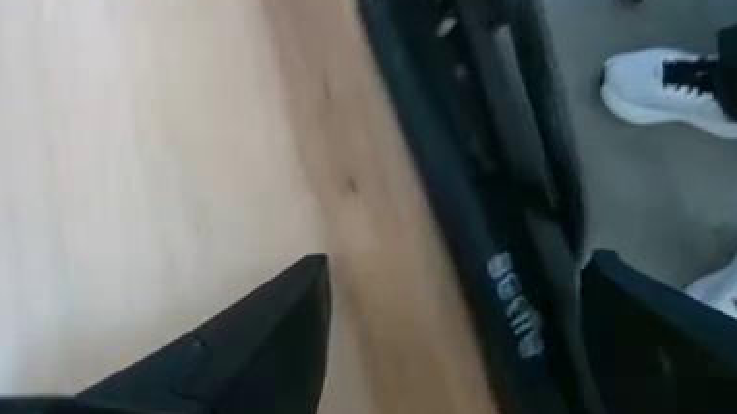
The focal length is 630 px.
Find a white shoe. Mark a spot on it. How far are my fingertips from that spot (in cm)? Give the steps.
Where the fingertips would meet: at (460, 283), depth: about 11.0 cm
White shoe: at (654, 80), depth: about 92.1 cm
Forward = object depth - fingertip depth = 92.1 - 11.0 = 81.1 cm
Right of the fingertips: about 36.1 cm
Down from the fingertips: about -15.8 cm
Distance = sqrt(forward^2 + right^2 + down^2) = sqrt(81.1^2 + 36.1^2 + (-15.8)^2) = 90.2 cm
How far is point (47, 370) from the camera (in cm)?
10.4
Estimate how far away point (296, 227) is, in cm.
11.3
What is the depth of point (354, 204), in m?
0.115
